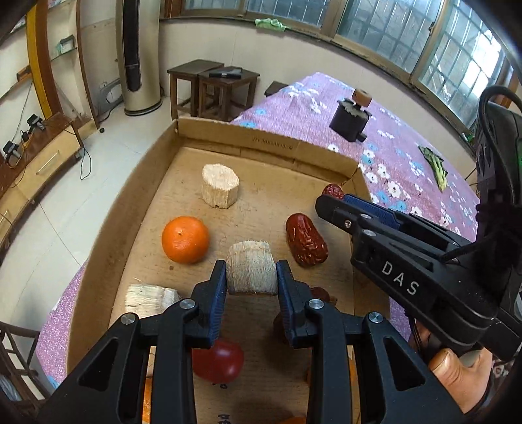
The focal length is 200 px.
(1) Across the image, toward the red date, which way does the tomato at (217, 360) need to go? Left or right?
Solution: Right.
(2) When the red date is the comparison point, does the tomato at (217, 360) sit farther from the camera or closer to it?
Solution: Closer.
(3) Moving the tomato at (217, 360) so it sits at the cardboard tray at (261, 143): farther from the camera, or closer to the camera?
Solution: Farther.
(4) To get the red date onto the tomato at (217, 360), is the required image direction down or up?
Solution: Down.
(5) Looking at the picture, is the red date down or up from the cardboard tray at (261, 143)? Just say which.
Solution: Down.
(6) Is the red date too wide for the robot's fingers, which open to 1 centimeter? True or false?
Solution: True.
